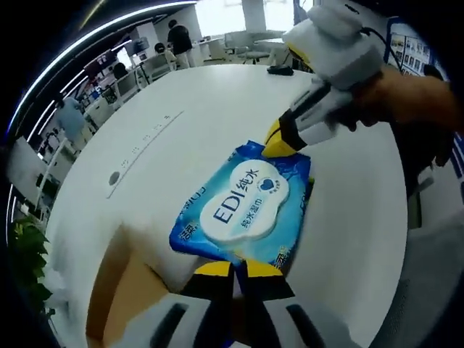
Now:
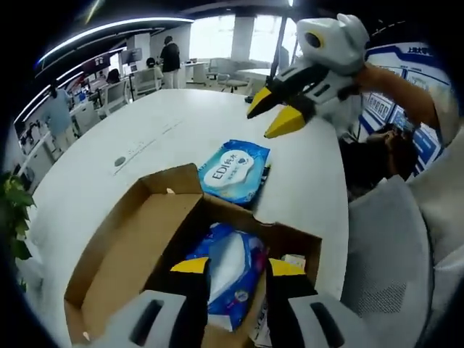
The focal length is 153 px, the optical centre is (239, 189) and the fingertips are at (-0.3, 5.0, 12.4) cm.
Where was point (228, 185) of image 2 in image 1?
[243, 239]
